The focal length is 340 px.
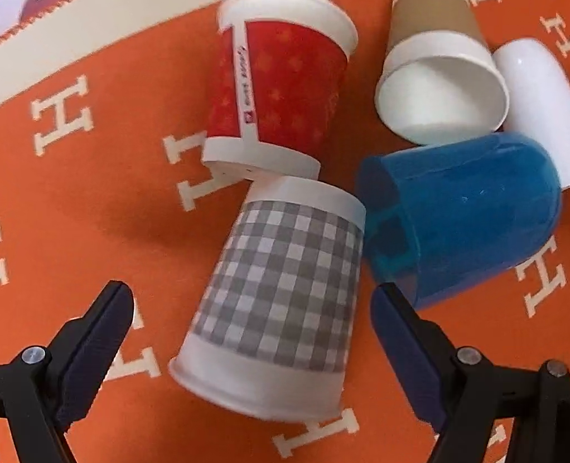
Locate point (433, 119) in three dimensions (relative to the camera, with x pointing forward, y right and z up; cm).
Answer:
(18.4, 9.0, 6.4)

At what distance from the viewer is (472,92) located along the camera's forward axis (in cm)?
16.1

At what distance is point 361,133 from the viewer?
0.687 ft

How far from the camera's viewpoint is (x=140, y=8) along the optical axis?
8.33 inches

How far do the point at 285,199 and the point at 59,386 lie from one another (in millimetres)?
109

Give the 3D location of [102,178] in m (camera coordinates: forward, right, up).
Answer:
(0.195, -0.115, 0.032)

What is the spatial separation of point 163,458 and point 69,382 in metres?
0.16

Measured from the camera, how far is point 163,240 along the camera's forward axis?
193 mm

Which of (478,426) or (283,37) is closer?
(478,426)

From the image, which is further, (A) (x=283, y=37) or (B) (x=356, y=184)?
(B) (x=356, y=184)

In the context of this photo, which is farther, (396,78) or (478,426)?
(396,78)

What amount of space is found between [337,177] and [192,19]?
0.518ft

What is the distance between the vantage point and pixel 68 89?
20.0 cm

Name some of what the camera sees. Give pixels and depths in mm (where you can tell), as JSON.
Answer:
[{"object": "red cup", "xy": [278, 82], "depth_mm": 140}, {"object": "brown-sleeved cup", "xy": [434, 60]}, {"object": "white cup", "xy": [546, 111]}, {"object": "grey checked paper cup", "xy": [278, 300], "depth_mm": 128}]

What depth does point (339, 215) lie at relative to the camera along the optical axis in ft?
0.48

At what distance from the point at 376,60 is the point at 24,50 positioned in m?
0.29

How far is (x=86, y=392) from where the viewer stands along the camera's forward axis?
0.07 m

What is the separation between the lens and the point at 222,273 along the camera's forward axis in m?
0.14
